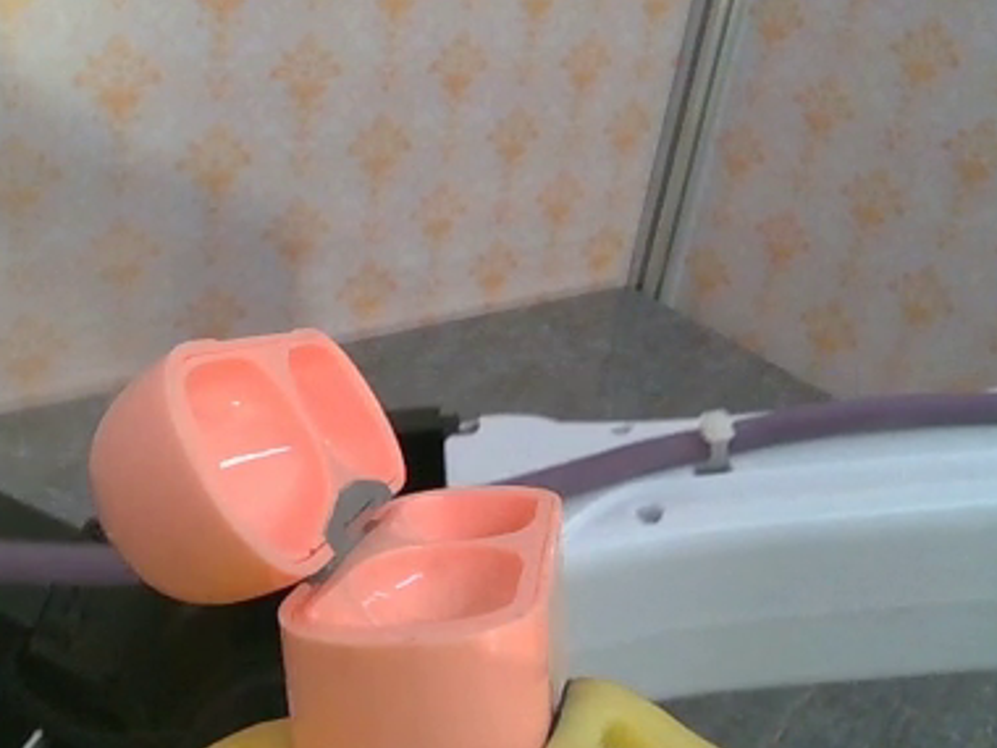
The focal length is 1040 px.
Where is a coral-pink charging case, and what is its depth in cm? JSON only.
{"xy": [221, 520], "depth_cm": 7.5}
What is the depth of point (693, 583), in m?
0.214
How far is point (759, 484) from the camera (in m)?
0.221
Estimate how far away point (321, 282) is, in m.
0.846
